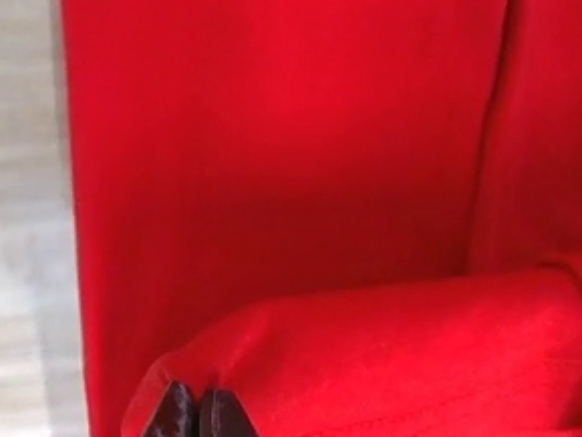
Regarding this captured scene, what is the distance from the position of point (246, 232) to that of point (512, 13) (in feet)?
0.29

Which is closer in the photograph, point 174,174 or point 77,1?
point 77,1

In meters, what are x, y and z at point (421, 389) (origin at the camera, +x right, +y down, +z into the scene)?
(0.027, 0.036, 0.167)

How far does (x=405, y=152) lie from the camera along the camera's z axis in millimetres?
215

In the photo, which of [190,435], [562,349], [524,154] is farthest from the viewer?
[524,154]

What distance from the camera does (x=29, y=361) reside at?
0.21 m

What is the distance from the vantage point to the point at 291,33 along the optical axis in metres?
0.19

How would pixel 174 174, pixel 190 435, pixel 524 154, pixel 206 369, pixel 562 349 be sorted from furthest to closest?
pixel 524 154, pixel 174 174, pixel 562 349, pixel 206 369, pixel 190 435

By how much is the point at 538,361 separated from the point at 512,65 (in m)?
0.08

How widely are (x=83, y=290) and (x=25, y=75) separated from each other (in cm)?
5.7

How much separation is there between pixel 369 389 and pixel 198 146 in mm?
74

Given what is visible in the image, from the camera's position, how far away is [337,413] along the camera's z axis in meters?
0.16

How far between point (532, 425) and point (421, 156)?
0.08 meters

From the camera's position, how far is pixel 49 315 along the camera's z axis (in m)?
0.21

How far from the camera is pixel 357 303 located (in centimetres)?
17.0

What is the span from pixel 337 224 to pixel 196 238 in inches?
1.52

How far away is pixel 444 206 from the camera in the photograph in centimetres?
22.4

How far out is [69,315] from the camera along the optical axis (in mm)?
207

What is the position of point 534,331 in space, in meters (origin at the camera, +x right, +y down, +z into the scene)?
(0.052, 0.025, 0.174)

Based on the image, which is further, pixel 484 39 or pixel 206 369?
pixel 484 39

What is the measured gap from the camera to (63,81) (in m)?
0.18

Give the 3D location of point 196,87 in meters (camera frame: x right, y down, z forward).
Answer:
(-0.023, -0.031, 0.191)

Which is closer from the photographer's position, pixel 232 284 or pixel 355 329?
pixel 355 329
